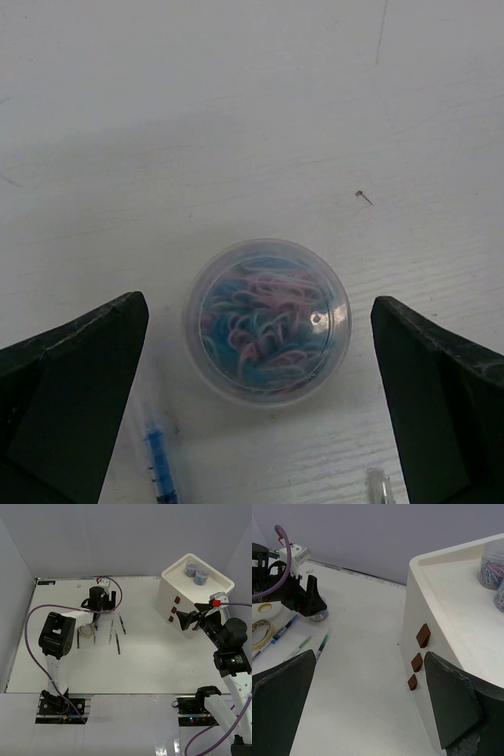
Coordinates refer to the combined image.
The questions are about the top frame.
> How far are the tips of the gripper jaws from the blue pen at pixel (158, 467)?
9 cm from the fingertips.
